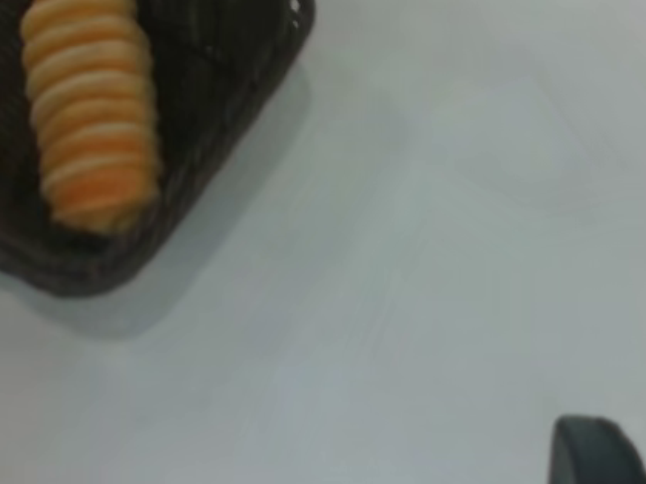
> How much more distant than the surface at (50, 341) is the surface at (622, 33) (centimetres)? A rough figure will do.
Relative to the camera, the surface at (622, 33) is deeper than the surface at (50, 341) by 9 cm.
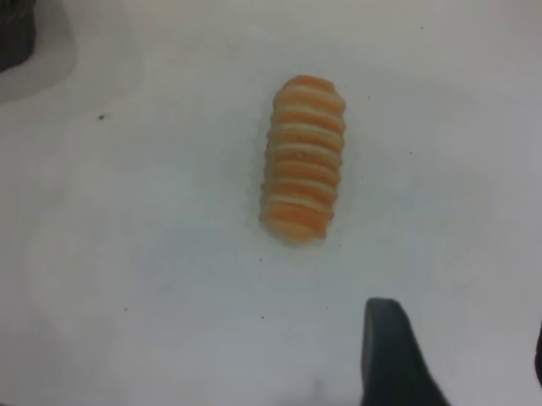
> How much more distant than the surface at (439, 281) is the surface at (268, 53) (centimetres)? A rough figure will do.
Relative to the camera, the surface at (268, 53) is deeper than the surface at (439, 281) by 7 cm.
